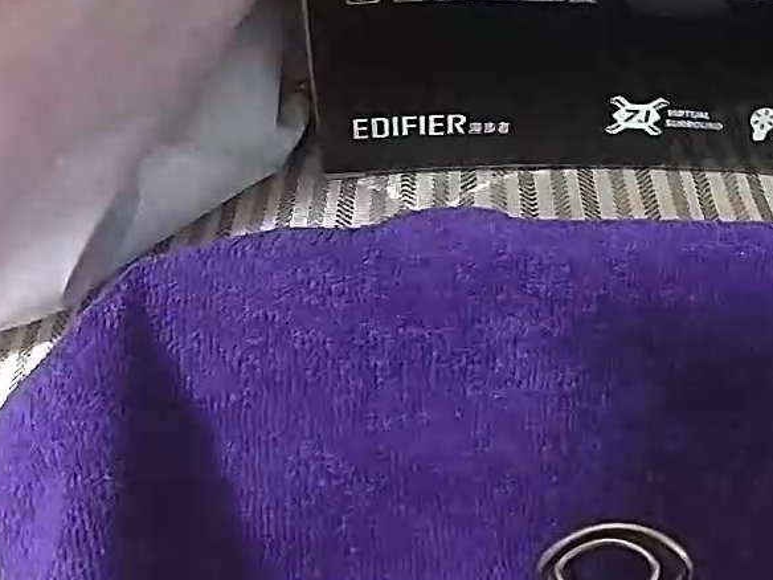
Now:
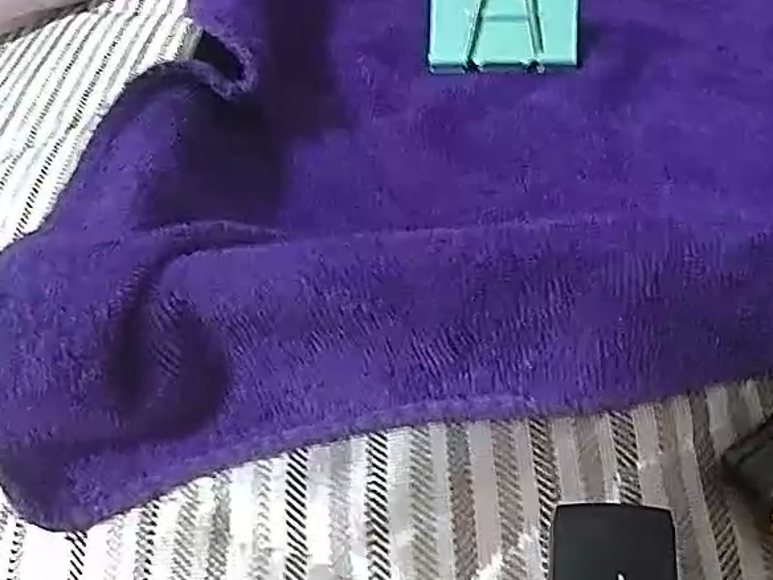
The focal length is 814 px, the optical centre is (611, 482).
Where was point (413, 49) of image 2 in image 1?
out of view
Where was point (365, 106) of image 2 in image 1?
out of view
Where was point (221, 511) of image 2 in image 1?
out of view
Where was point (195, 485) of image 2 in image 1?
out of view
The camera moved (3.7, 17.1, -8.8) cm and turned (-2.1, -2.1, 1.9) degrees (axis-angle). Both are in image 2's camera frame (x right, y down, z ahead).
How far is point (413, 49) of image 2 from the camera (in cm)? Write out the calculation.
In image 1: out of view, so can't triangulate
Depth ≈ 20.7 cm
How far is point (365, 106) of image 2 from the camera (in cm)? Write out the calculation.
In image 1: out of view, so can't triangulate
Depth ≈ 19.3 cm
